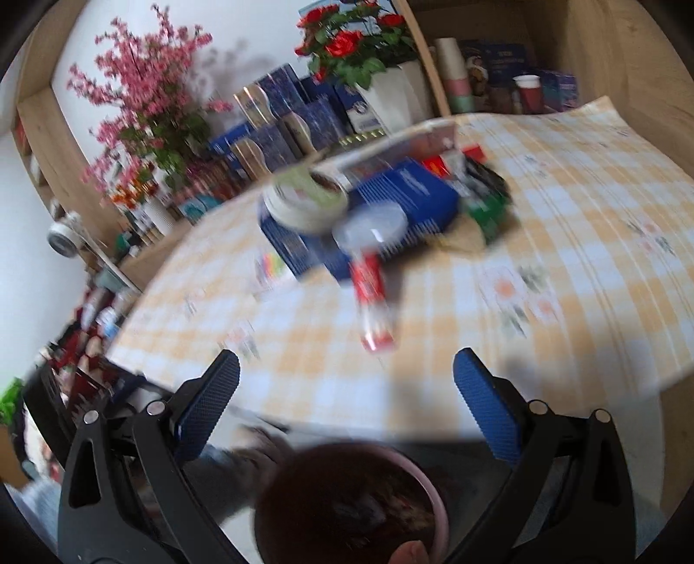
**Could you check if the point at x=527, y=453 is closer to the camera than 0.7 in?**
no

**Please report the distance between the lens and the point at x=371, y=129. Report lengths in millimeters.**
about 761 mm

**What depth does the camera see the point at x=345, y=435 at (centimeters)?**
about 16.6 cm

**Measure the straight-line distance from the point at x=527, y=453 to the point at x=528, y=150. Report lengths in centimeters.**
about 43.3 cm

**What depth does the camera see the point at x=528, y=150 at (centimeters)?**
about 31.2 cm

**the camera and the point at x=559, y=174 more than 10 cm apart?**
yes

